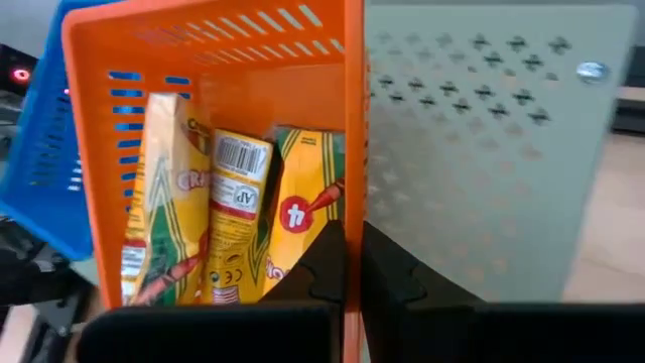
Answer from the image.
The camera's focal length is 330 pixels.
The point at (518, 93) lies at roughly 142 mm from the camera.
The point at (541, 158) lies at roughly 134 mm from the camera.
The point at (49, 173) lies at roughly 239 mm from the camera.
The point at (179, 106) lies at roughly 125 mm from the camera.
